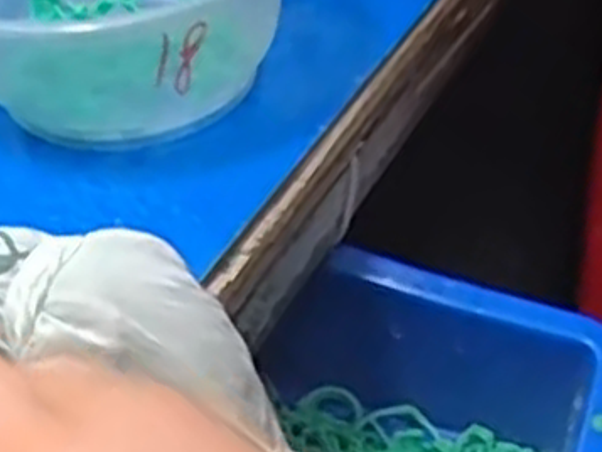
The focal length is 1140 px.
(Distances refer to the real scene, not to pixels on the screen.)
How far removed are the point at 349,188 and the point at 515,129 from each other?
249 millimetres

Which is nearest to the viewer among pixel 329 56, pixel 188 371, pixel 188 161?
pixel 188 371

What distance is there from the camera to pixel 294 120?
14.73 inches

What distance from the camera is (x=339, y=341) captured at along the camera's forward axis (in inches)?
17.17

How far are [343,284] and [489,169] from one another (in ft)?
0.829

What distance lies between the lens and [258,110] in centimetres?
38.2

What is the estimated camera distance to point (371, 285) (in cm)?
41.2

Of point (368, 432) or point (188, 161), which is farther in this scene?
point (368, 432)

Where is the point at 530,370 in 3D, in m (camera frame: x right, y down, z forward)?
(0.083, 0.052, 0.410)

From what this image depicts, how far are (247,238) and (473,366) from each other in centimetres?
12.2

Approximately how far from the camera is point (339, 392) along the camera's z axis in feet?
1.475

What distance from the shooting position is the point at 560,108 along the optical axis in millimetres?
621

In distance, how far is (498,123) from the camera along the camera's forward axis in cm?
62.6

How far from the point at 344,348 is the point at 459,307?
5.5 cm

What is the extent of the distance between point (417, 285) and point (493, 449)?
0.075 metres

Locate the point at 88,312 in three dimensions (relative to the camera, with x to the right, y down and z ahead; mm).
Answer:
(-49, 20, 264)

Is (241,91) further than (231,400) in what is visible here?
Yes

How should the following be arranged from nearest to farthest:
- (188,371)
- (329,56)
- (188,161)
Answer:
1. (188,371)
2. (188,161)
3. (329,56)

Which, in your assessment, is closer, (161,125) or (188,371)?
(188,371)

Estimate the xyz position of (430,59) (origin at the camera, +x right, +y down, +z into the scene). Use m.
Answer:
(0.051, -0.065, 0.441)

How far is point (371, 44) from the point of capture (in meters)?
0.401

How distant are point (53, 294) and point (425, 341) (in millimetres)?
188

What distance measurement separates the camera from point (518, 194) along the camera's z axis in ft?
2.121
